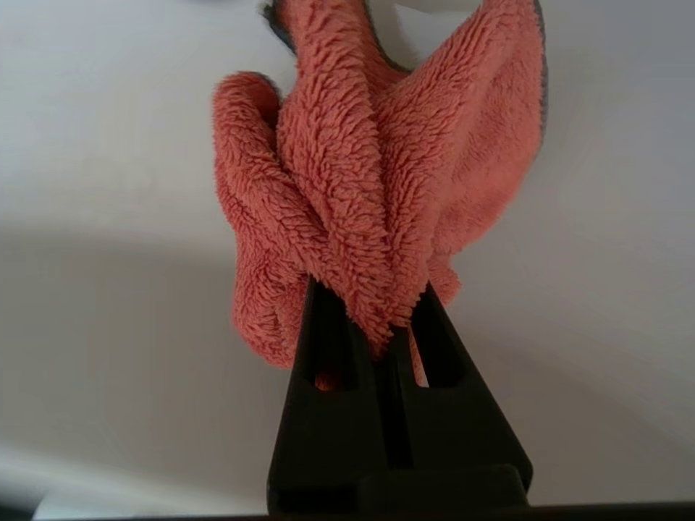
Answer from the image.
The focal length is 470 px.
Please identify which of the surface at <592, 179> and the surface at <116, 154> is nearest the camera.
The nearer one is the surface at <592, 179>.

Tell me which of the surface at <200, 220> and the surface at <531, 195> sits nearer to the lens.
The surface at <531, 195> is the nearer one.

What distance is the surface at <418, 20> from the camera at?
Depth: 18.6cm.

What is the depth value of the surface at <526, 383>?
Its depth is about 22.3cm.

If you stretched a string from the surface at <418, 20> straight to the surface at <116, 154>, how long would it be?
It comes to 15.7cm.

